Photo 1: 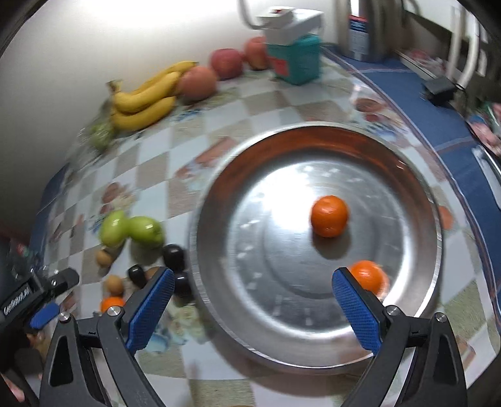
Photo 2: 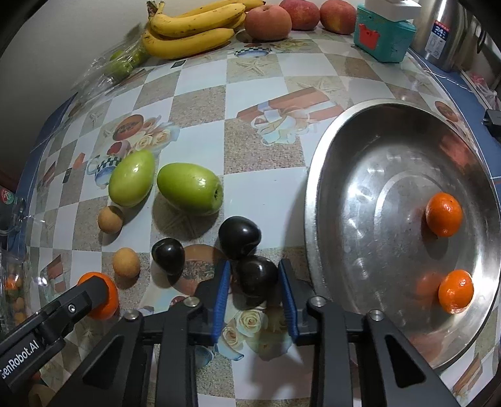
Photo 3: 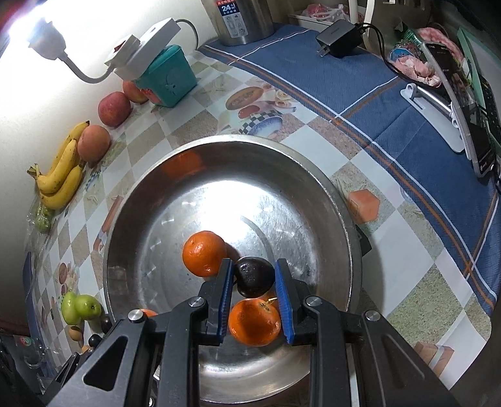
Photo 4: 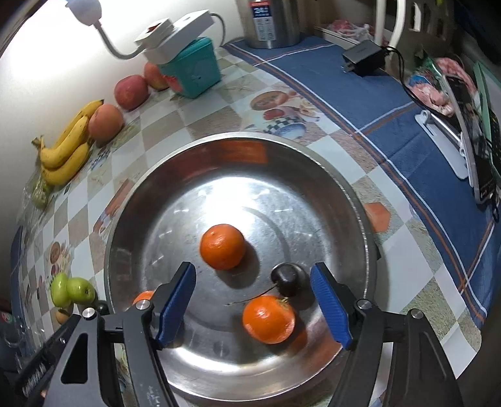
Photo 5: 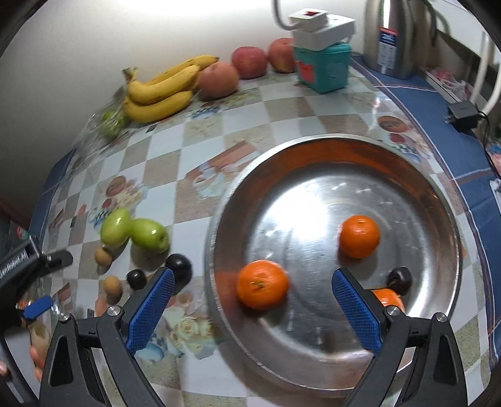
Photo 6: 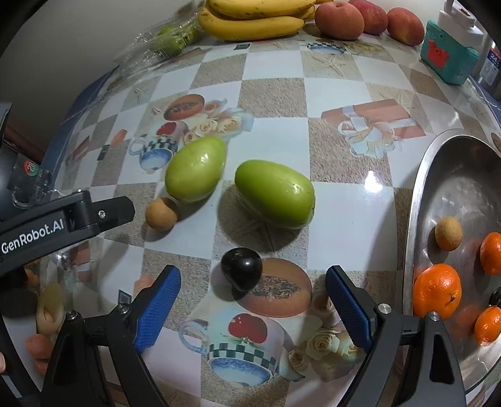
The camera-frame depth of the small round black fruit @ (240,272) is 11 centimeters.
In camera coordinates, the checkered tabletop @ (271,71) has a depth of 19 centimeters.
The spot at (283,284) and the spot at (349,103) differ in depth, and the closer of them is the spot at (283,284).
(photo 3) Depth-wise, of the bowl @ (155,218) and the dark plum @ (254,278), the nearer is the dark plum.
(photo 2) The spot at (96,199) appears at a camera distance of 18 centimeters.
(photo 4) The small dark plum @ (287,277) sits 13 centimeters from the camera.
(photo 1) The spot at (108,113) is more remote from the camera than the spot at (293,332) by 26 centimeters.
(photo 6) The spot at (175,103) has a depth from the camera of 20 centimeters.
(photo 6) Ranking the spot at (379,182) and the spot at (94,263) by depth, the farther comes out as the spot at (94,263).
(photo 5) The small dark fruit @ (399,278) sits 12 centimeters from the camera.
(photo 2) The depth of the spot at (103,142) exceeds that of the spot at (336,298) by 10 centimeters.
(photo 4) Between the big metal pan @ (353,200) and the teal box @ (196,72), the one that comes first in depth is the big metal pan.
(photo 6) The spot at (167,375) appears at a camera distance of 11 centimeters.
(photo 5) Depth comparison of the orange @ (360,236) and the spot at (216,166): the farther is the spot at (216,166).
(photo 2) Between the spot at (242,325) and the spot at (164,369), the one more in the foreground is the spot at (164,369).
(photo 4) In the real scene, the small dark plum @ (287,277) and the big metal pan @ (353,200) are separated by 7 centimeters, point to point.
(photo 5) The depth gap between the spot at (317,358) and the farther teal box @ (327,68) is 12 centimeters.
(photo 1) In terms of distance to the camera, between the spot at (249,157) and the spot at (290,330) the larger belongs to the spot at (249,157).
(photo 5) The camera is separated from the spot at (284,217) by 19 centimeters.
